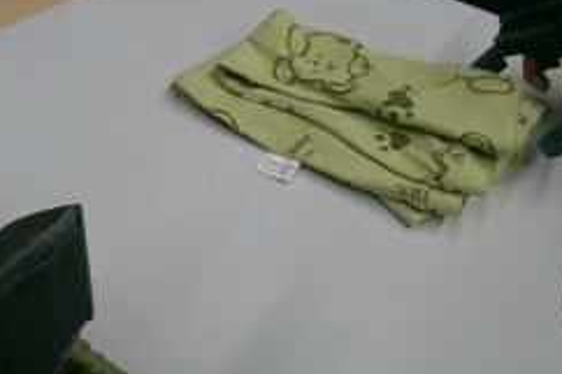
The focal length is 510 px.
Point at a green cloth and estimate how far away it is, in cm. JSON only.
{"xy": [409, 126], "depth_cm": 37.3}
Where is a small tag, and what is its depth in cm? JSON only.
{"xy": [277, 166], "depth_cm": 34.5}
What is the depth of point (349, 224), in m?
0.323
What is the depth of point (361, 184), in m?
0.334
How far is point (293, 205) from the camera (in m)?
0.326
